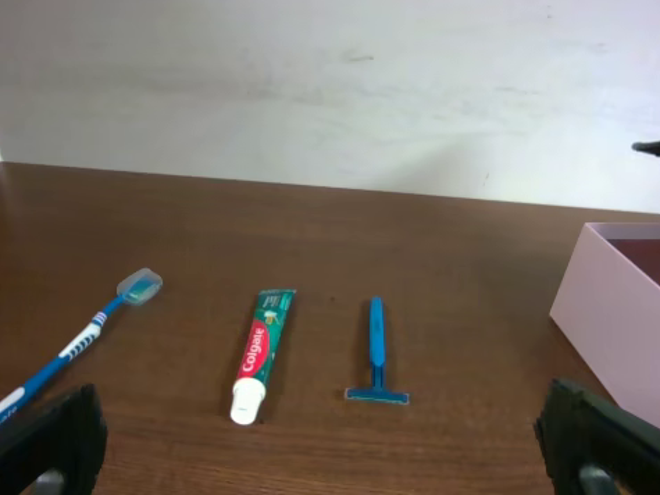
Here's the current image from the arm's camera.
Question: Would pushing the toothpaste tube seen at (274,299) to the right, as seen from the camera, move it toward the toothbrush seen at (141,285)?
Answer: no

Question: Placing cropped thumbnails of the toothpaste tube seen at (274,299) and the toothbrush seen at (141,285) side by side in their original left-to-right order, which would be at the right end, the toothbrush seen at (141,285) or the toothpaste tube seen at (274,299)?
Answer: the toothpaste tube

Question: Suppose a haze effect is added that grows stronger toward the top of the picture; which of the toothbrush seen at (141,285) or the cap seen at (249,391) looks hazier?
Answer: the toothbrush

